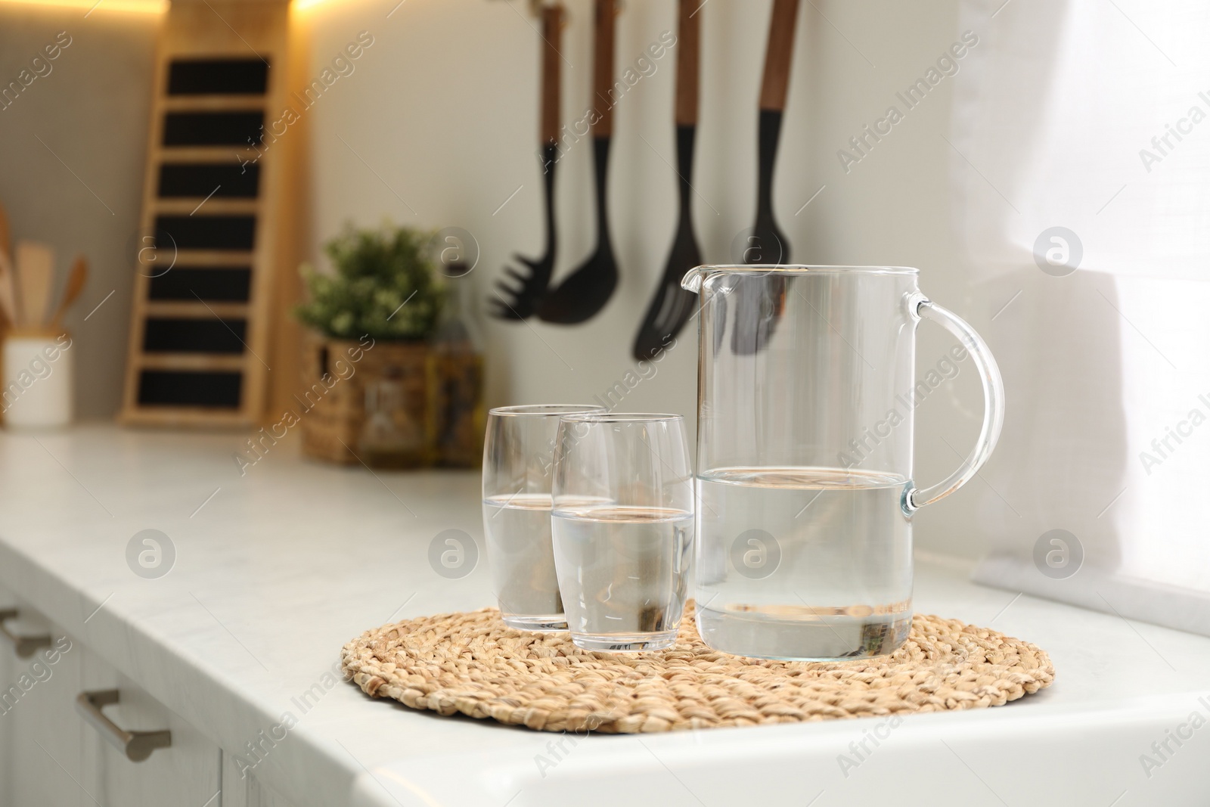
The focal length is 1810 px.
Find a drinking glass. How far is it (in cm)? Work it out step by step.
Position in the image: (623, 529)
Opposite edges: (621, 415), (623, 650)
Apparent span = sqrt((623 - 621)^2 + (650 - 415)^2) = 235 px
Physical span: about 12.4 cm
Depth = focal length * physical span / apparent span = 1810 * 12.4 / 235 = 95.5 cm
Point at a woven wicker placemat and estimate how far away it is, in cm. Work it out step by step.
Position in the image: (677, 677)
Opposite edges: (348, 671), (1050, 681)
Apparent span = sqrt((1050 - 348)^2 + (681 - 671)^2) = 702 px
Physical span: about 37.0 cm
Depth = focal length * physical span / apparent span = 1810 * 37.0 / 702 = 95.4 cm
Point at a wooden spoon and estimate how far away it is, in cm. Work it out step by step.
Position in the image: (34, 282)
Opposite edges: (33, 327), (35, 242)
Apparent span = sqrt((35 - 33)^2 + (327 - 242)^2) = 85 px
Physical span: about 10.1 cm
Depth = focal length * physical span / apparent span = 1810 * 10.1 / 85 = 215.1 cm
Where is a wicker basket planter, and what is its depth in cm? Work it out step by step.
Position in the image: (348, 391)
Opposite edges: (302, 429), (423, 342)
Apparent span = sqrt((423 - 302)^2 + (429 - 342)^2) = 149 px
Physical span: about 14.9 cm
Depth = focal length * physical span / apparent span = 1810 * 14.9 / 149 = 181.0 cm
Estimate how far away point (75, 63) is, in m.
2.33
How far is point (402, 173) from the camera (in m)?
2.06
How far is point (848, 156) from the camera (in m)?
1.36
